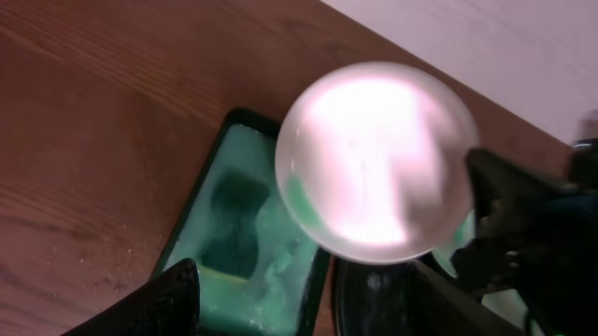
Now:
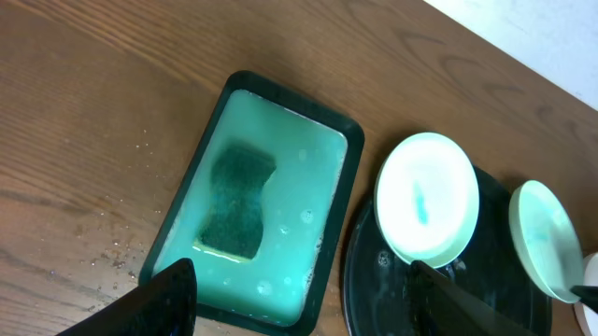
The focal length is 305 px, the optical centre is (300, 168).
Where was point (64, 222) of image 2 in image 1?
[69, 247]
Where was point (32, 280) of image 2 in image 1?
[35, 304]
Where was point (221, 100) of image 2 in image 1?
[220, 134]
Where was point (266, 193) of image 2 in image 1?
[261, 218]
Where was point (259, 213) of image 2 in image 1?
[255, 237]
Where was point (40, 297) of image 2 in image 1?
[42, 321]
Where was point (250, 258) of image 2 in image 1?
[248, 277]
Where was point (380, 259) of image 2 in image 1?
[370, 282]
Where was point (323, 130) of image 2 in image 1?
hidden
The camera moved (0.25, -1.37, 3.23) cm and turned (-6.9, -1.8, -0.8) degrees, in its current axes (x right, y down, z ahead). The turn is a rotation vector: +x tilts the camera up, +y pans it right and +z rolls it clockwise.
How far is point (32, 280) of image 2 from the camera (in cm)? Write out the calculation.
Same point in image 1: (35, 304)
Lens distortion: small
Without the rotation = (35, 304) rotated by (6.9, 1.8, 0.8) degrees = (61, 256)
Disparity in x = 61 - 32 = 29 px
Pixels from centre = 61 - 300 = -239 px
Depth = (focal length · move right - pixels from centre · move ahead) / disparity = (305 · 0.25 - (-239) · 3.23) / 29 = (76.25 - (-771.97)) / 29 = 848.22 / 29 = 29.2 cm
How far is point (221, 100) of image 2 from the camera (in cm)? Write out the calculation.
Same point in image 1: (220, 134)
Lens distortion: small
Without the rotation = (220, 134) rotated by (6.9, 1.8, 0.8) degrees = (229, 95)
Disparity in x = 229 - 221 = 8 px, too small to triangulate
Depth ≈ 36.9 cm
